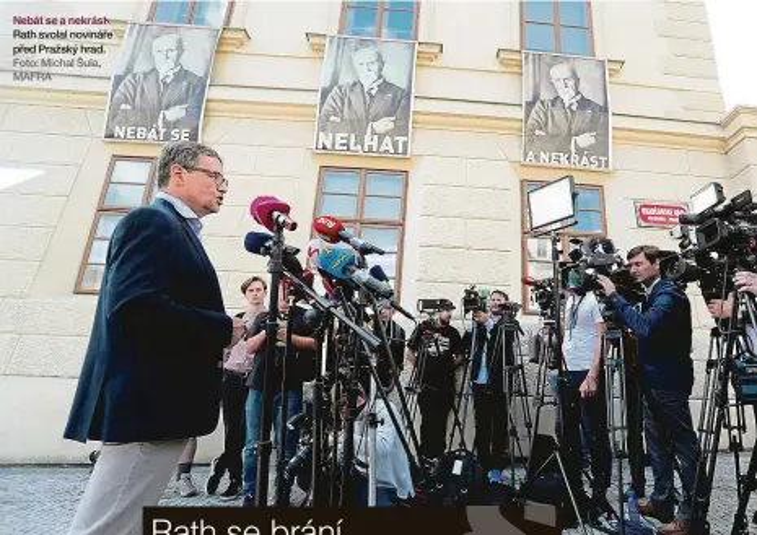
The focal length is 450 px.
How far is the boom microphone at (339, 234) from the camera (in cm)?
203.3
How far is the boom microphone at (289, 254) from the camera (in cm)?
189.1
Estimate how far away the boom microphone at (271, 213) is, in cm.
191.6
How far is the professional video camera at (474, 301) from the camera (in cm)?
402.5
